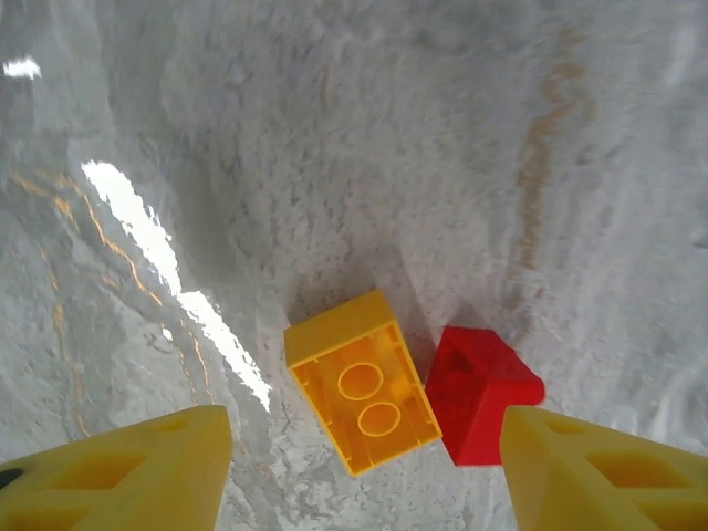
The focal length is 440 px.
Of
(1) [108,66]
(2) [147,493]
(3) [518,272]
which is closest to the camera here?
(2) [147,493]

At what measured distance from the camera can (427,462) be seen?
172 millimetres

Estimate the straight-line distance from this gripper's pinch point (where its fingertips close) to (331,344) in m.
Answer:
0.028

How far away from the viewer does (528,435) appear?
7.9 cm

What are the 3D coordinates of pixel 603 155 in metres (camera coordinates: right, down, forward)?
(0.076, -0.035, 0.135)

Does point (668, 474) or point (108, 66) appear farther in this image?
point (108, 66)

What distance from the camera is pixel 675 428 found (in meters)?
0.196

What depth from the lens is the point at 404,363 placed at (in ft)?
0.402

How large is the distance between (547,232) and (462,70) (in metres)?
0.059

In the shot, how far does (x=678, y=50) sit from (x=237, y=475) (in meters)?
0.198

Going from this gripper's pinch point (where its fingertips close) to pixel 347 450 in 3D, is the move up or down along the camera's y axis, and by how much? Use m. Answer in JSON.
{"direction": "down", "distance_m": 0.021}

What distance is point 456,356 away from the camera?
0.458 ft

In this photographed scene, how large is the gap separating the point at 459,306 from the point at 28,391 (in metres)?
0.135

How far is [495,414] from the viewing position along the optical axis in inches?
4.92

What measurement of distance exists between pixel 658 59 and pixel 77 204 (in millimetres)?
167

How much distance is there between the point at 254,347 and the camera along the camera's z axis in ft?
0.448

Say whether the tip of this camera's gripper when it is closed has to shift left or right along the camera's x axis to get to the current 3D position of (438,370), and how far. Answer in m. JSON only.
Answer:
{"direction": "right", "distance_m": 0.026}

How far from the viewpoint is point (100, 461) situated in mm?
71

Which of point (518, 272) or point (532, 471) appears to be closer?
point (532, 471)

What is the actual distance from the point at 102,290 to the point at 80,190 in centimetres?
2.8

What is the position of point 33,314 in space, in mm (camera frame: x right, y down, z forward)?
(-90, 13, 119)

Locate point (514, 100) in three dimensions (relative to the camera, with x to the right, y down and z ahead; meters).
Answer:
(0.044, -0.047, 0.123)

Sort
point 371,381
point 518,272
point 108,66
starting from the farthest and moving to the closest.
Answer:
point 518,272 → point 371,381 → point 108,66

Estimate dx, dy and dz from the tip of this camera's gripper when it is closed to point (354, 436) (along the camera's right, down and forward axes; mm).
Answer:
(-3, 17, 40)

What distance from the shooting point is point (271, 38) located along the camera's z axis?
10.5 centimetres

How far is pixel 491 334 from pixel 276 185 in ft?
0.288

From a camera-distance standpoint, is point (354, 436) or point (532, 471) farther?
point (354, 436)
